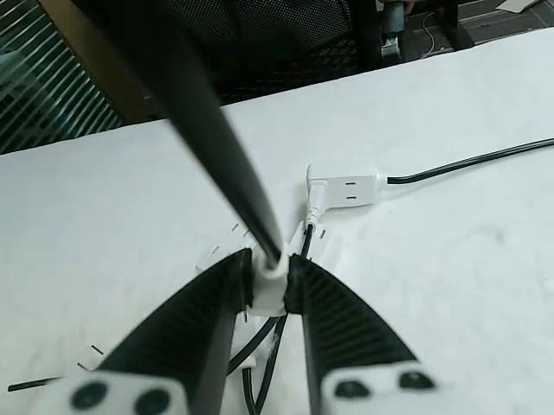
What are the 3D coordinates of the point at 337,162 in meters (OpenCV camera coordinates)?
(0.054, -0.033, 0.328)

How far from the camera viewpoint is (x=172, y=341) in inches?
3.63

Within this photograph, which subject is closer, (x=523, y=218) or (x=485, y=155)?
(x=523, y=218)

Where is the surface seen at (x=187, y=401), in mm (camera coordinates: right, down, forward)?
(-16, 37, 73)

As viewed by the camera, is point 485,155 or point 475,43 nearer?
point 485,155

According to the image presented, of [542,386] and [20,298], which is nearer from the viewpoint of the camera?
[542,386]

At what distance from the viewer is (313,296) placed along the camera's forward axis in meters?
0.115

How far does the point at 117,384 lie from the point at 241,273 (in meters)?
0.058

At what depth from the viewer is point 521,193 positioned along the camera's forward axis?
256mm

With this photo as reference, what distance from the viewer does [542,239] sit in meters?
0.232

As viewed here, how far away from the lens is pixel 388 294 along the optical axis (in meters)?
0.238

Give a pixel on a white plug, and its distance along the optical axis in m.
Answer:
(269, 294), 0.131 m

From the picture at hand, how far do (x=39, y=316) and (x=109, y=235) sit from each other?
8.3 cm

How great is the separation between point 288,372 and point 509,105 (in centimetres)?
26.3

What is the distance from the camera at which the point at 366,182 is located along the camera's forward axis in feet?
0.897

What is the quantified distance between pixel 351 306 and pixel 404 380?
32mm

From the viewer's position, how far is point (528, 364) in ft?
0.631

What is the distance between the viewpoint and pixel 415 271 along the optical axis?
0.243 m
